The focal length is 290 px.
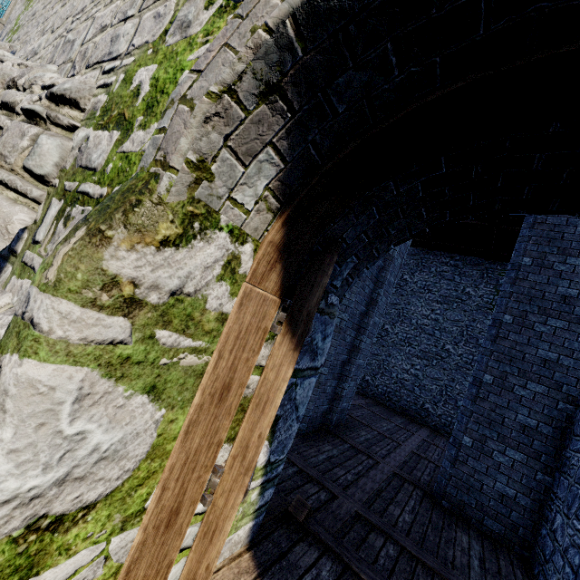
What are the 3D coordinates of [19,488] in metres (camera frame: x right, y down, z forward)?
(-1.01, 0.74, 1.09)

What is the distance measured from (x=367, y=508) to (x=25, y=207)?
20.6 feet

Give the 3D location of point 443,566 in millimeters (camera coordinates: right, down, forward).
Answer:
(2297, 4139, 4336)

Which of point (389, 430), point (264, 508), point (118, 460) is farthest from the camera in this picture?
point (389, 430)

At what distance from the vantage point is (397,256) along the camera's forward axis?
383 inches

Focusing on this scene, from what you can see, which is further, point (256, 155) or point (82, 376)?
point (256, 155)

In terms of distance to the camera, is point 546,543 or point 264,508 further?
point 546,543

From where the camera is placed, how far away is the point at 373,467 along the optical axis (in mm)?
7117

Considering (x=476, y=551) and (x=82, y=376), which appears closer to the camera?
(x=82, y=376)

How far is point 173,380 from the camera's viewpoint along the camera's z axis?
1505 millimetres

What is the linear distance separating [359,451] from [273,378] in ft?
23.3

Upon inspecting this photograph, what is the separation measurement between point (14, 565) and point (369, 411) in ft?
45.3

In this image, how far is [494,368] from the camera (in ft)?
22.2

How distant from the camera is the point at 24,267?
203cm

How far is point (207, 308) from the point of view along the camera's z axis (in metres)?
1.56

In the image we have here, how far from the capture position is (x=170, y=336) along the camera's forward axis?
1.42 metres

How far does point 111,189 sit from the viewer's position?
1.66 m

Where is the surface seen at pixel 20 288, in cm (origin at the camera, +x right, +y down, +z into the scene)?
(-181, -1, 195)

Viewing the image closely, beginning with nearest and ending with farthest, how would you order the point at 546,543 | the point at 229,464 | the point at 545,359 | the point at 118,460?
the point at 118,460 < the point at 229,464 < the point at 546,543 < the point at 545,359

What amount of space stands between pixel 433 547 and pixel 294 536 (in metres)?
3.40

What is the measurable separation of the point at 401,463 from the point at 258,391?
26.8ft

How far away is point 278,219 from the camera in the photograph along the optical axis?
1.73 metres

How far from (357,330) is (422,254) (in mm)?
12302
